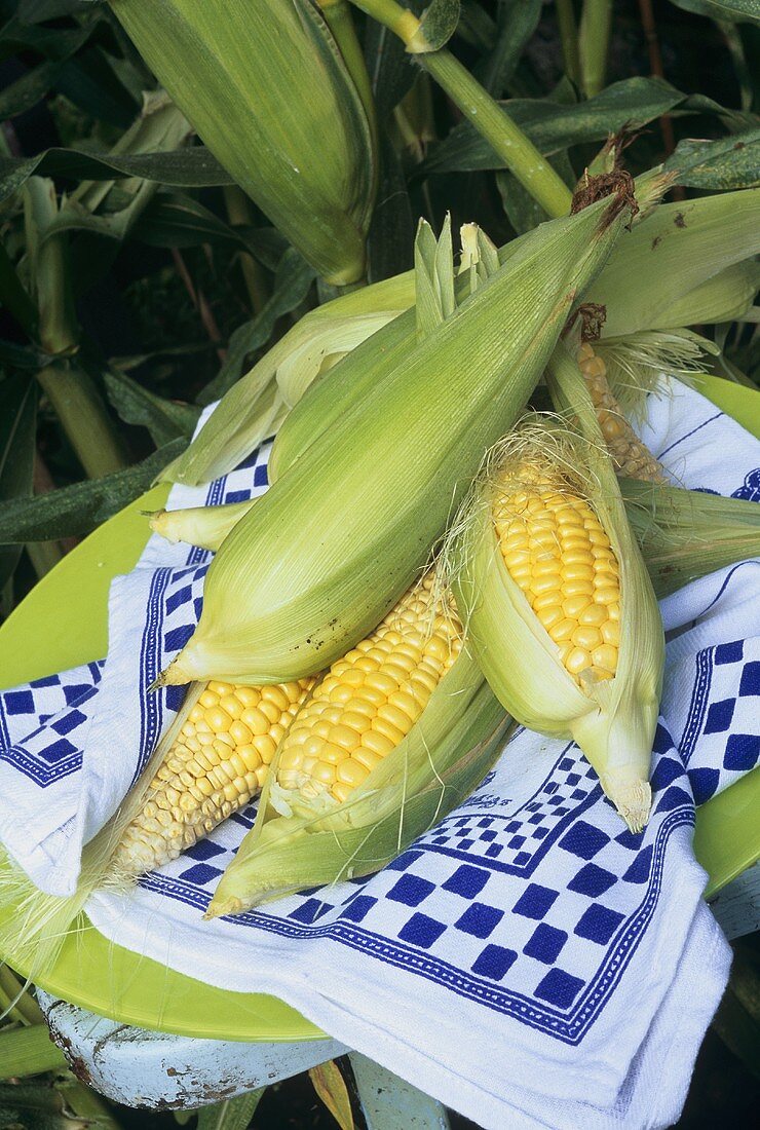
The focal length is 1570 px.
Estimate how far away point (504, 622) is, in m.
0.606
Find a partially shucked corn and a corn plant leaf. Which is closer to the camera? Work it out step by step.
Partially shucked corn: pixel (370, 757), depth ≈ 60.4 cm
Corn plant leaf: pixel (560, 123), depth ≈ 84.4 cm
Comparison: 60.4 < 84.4
Closer: partially shucked corn
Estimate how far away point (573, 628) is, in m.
0.596
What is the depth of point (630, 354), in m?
0.772
